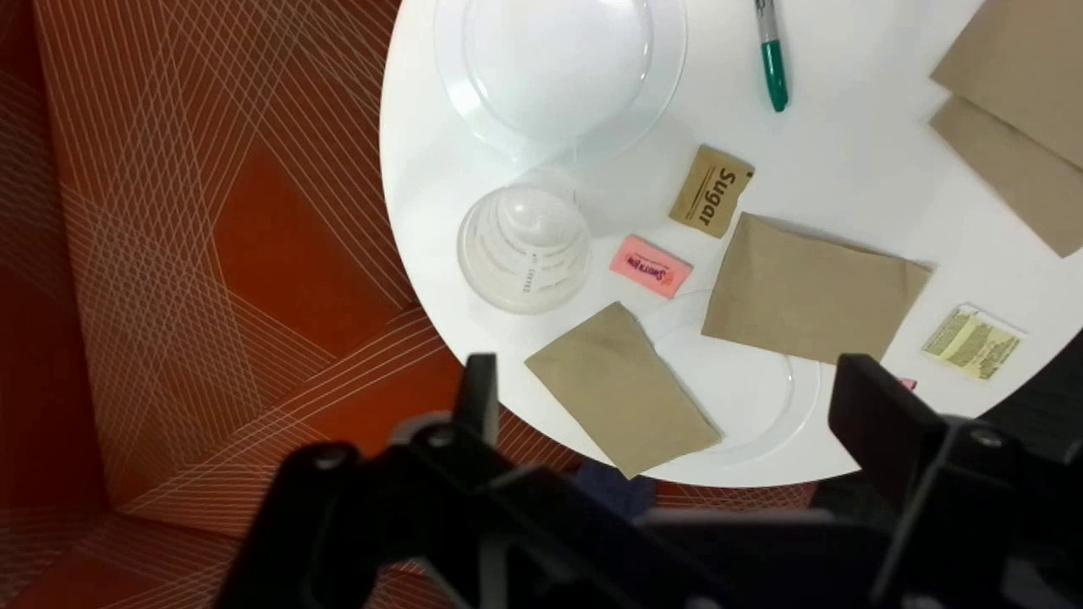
Estimate the brown sugar packet at 712,190's real width, not how big it looks in the image. [centimeters] Digits only.
4.5
What distance is there between the brown sugar packet at 712,190 and the yellow-green packet at 973,342, in centimeters? Digits only.
26.1
